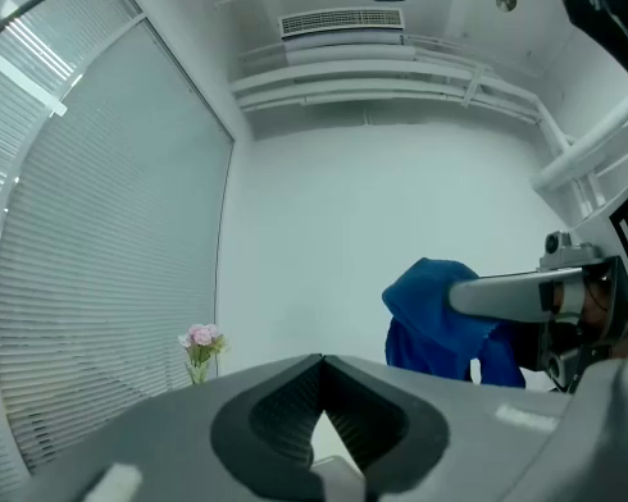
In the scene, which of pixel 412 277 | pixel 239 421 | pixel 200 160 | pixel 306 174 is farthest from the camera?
pixel 306 174

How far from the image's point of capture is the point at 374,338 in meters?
1.041

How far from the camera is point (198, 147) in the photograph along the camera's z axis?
936mm

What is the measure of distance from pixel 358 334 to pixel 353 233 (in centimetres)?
62.4

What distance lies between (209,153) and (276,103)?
707 mm

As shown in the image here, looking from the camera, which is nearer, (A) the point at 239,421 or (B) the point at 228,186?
(A) the point at 239,421

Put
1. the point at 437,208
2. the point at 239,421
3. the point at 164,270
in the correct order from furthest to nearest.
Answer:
the point at 437,208, the point at 164,270, the point at 239,421

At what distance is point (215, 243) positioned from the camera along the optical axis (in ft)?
3.630

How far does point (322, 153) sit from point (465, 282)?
59.80 inches

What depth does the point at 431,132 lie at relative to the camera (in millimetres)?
1338

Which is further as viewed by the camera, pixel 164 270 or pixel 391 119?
pixel 391 119

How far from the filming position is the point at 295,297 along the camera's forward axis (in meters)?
1.163

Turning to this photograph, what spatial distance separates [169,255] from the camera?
30.23 inches

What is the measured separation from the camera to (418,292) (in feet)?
0.479

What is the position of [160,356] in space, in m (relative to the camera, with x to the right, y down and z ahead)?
(-0.661, 0.448, 0.641)

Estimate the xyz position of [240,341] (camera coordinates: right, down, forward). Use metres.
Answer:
(-0.474, 0.575, 1.125)

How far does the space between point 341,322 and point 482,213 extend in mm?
1270

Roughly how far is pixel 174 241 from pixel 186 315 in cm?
36.7

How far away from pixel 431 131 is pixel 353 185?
90.5 cm

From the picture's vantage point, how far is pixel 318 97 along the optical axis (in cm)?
127.9

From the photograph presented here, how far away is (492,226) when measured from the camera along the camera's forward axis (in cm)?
109.2

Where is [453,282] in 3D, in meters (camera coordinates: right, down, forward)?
(0.107, 0.024, 0.128)
